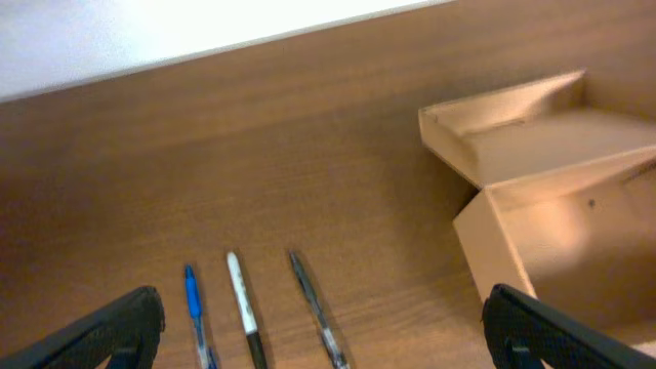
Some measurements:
Prompt: What distance lies between the blue pen seen at (192, 295) and the tips of the gripper, in cm? Just the number.
Response: 30.8

Prompt: what move, relative to the hand itself, reaches the white-and-black marker seen at (249, 322)
Answer in cm. Just the number. Use signs: + is left and down and forward.
Response: [+8.0, +20.0, +16.9]

